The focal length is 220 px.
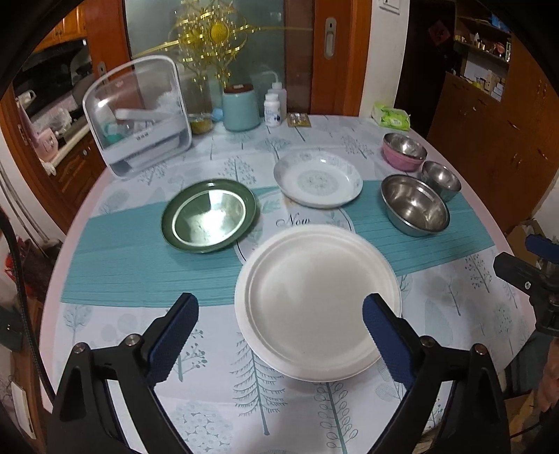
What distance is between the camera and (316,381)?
203mm

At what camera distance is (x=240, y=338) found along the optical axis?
25.0cm

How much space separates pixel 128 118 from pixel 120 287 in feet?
1.250

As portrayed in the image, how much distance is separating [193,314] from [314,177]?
0.390 meters

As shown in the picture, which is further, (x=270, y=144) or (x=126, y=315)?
(x=270, y=144)

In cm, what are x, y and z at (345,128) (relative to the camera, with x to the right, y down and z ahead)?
(21.7, -34.9, 60.4)

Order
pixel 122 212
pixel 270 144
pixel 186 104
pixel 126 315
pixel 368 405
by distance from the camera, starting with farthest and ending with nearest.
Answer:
pixel 186 104 → pixel 270 144 → pixel 122 212 → pixel 126 315 → pixel 368 405

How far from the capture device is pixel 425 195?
363 mm

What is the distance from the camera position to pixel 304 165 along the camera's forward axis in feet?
1.493

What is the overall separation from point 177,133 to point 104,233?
0.310 meters

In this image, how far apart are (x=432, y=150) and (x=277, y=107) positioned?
545mm

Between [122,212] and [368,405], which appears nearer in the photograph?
[368,405]

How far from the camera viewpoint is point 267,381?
0.217 m

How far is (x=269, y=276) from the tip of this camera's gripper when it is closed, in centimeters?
17.7

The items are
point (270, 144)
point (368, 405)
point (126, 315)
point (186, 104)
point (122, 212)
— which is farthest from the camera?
point (186, 104)

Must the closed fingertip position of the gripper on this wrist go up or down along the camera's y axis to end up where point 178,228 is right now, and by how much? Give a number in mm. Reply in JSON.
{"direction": "up", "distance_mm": 49}

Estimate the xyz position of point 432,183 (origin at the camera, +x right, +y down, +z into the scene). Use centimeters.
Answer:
(33.9, -11.7, 37.3)

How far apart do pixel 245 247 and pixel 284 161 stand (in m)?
0.213

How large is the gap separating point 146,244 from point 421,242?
0.504m

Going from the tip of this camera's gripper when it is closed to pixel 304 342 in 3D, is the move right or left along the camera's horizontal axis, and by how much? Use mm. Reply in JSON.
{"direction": "right", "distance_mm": 33}

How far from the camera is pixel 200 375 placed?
21.6cm

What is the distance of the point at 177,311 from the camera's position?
3.36 inches

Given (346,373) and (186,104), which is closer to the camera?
(346,373)

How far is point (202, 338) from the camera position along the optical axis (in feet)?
0.812

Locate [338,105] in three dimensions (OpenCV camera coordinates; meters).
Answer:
(0.222, -0.480, 0.658)

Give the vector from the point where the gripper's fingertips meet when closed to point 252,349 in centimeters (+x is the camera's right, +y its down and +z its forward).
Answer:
(-3.0, 9.7, 9.6)

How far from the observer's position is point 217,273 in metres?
0.308
